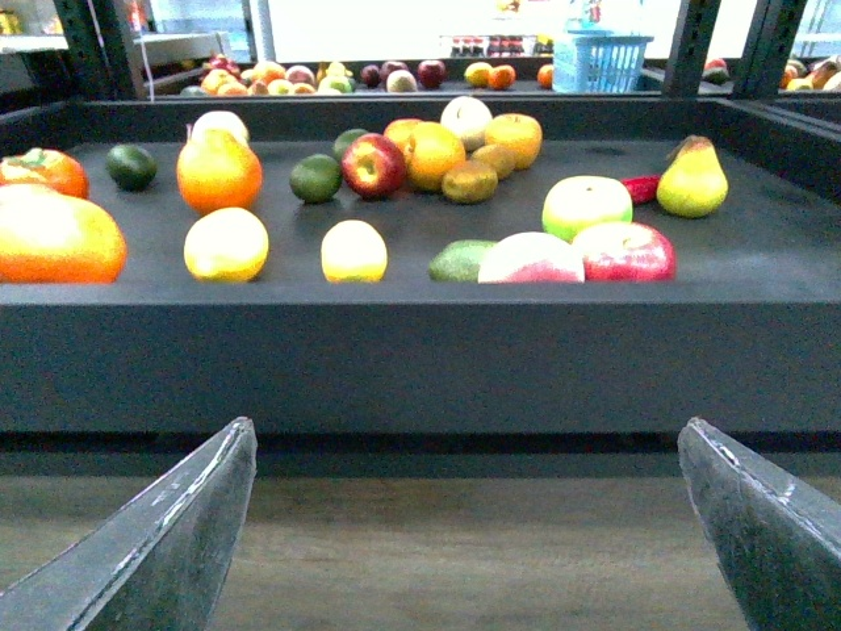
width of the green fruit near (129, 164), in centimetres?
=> 6.7 cm
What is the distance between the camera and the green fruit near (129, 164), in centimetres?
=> 70.3 cm
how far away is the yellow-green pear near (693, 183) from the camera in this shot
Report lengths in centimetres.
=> 60.6 cm
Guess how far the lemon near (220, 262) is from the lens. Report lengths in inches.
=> 17.6 in
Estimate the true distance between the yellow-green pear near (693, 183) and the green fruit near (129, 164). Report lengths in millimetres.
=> 721 mm
